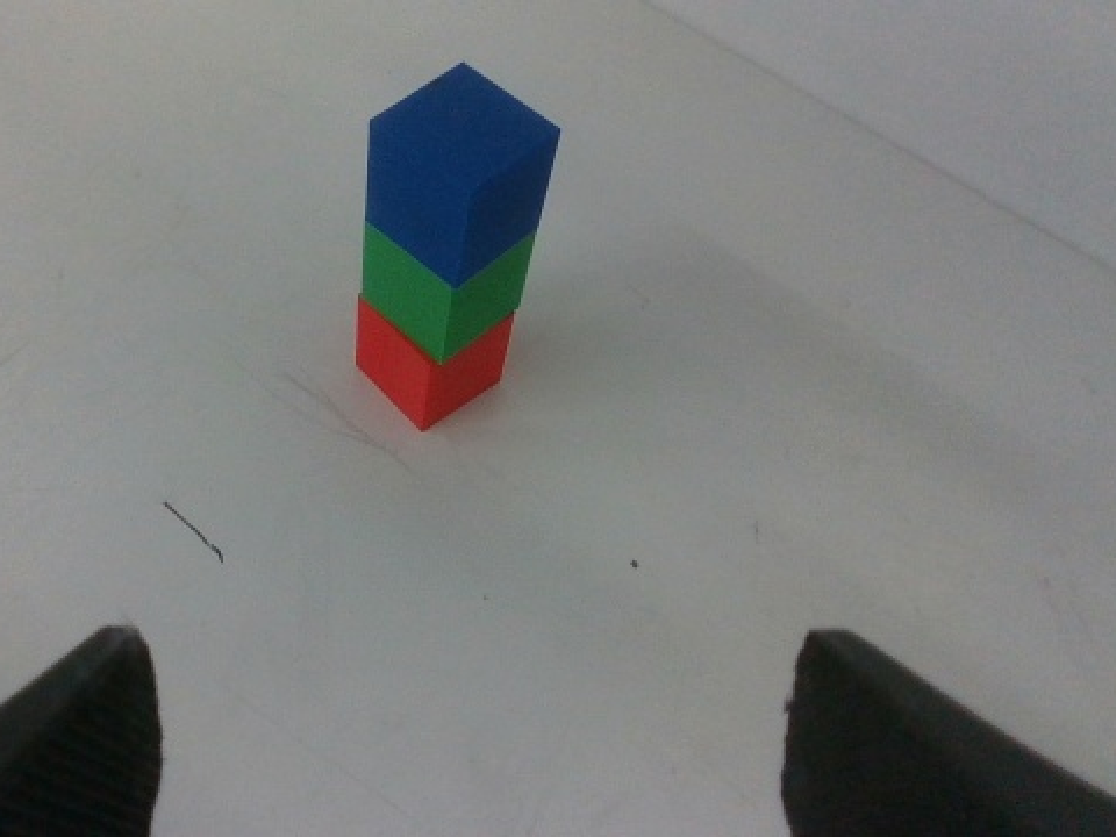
Q: how wide is the blue cube seen at x=463, y=142, more than 5 centimetres?
A: yes
Q: depth from camera for the blue cube seen at x=463, y=142
(in cm) Leave out the unit.
A: 36.9
